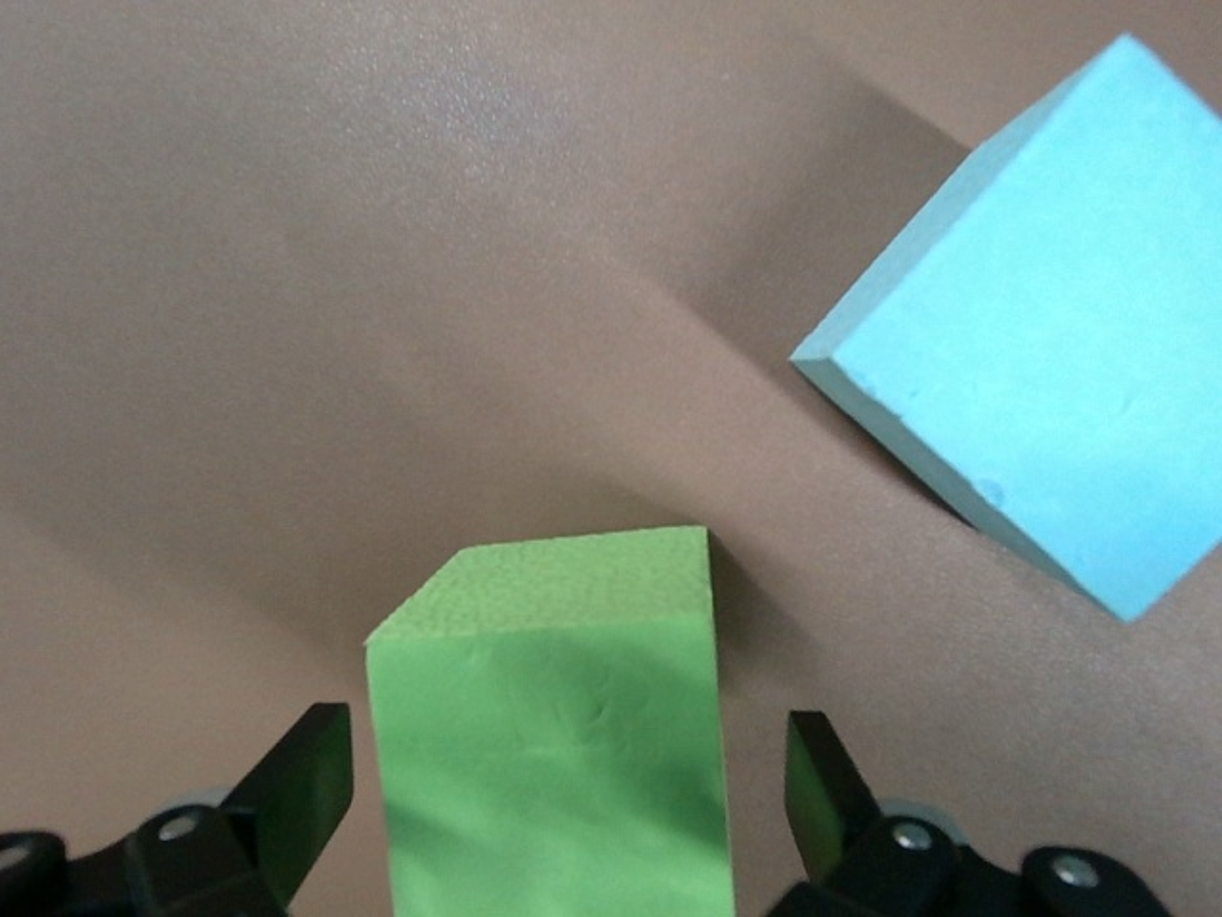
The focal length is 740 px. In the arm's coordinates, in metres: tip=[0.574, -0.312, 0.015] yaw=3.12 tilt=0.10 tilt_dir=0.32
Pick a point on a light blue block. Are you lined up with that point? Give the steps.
Light blue block: at (1028, 344)
Where the gripper would land: (570, 746)
Gap right in the image ~ 0.077 m
Gap up in the image ~ 0.085 m
Image right, in the arm's axes = (cos(yaw), sin(yaw)) = (cos(3.12), sin(3.12)) = (-1.000, 0.022)
Image up, in the arm's axes = (-sin(yaw), cos(yaw)) = (-0.022, -1.000)
Move = gap right * image right + gap up * image up = 0.077 * (-1.000, 0.022) + 0.085 * (-0.022, -1.000) = (-0.079, -0.083) m
Goal = tip + move = (0.574, -0.312) + (-0.079, -0.083) = (0.495, -0.395) m
Length of the move = sqrt((-0.079)**2 + (-0.083)**2) = 0.115 m
Lined up (within 0.02 m)? 0.115 >= 0.02, so no
